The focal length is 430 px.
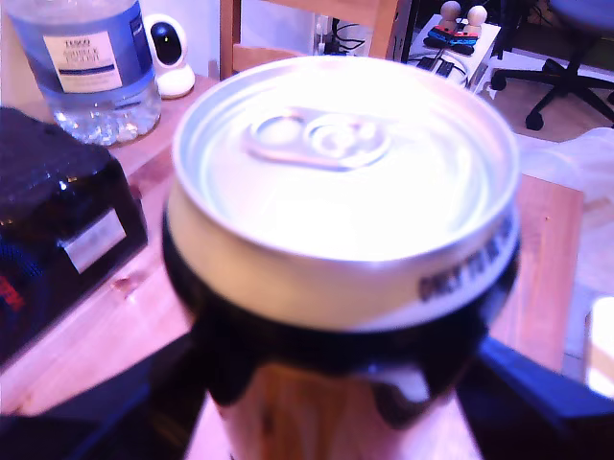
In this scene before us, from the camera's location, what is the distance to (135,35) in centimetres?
55.3

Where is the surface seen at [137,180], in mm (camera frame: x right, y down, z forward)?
(-231, -72, 572)

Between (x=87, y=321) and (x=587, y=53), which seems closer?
(x=87, y=321)

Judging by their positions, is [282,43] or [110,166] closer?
[110,166]

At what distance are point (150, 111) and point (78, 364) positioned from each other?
0.384m

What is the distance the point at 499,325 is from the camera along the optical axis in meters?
0.443

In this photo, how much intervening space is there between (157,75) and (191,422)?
67.5 centimetres

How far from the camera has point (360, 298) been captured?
0.228ft

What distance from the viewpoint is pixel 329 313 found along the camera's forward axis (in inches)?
2.75

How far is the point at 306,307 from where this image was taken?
70mm

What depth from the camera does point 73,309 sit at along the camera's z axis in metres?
0.431

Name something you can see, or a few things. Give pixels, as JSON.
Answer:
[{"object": "top can", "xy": [345, 192]}]

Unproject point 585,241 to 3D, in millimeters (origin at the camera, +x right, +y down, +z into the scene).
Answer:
(1009, 21, 1618)

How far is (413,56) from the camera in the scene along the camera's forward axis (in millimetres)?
1644

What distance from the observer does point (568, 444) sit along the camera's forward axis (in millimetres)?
75

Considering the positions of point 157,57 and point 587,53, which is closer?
point 157,57

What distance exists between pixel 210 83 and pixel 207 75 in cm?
17.2

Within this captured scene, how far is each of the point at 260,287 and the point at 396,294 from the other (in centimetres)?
2.2
